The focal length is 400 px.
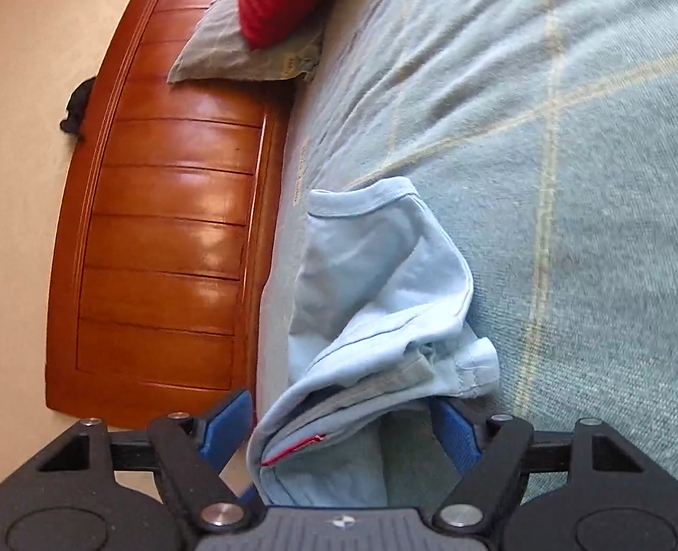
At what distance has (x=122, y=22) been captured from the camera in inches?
35.84

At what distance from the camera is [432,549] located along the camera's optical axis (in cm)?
4.6

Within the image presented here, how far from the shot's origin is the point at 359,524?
0.053 m

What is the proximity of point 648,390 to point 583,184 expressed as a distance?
0.076m

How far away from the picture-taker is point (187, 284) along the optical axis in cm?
87.2

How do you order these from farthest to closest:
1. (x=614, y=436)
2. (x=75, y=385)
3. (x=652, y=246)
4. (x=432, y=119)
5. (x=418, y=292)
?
(x=75, y=385), (x=432, y=119), (x=418, y=292), (x=652, y=246), (x=614, y=436)

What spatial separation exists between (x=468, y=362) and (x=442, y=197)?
0.391ft

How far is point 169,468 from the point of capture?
2.64 inches

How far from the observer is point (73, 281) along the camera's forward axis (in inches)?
32.66

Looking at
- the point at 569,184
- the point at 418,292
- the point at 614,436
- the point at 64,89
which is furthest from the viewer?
the point at 64,89

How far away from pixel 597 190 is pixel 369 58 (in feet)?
1.117

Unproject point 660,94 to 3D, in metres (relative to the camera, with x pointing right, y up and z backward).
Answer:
(0.104, 0.062, -0.091)

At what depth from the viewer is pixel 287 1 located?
63.9cm

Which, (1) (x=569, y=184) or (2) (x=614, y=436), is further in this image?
(1) (x=569, y=184)

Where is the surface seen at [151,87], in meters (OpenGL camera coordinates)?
(-0.490, 0.502, -0.899)

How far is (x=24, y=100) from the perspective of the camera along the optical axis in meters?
0.857

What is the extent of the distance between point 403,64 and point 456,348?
0.845 ft

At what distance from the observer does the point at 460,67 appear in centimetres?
21.8

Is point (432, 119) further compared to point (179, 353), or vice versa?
point (179, 353)

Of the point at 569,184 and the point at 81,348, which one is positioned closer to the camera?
the point at 569,184

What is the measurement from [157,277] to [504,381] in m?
0.859

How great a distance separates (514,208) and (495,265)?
0.087 ft

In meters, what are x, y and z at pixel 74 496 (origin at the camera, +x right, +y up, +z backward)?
(-0.046, -0.037, -0.050)
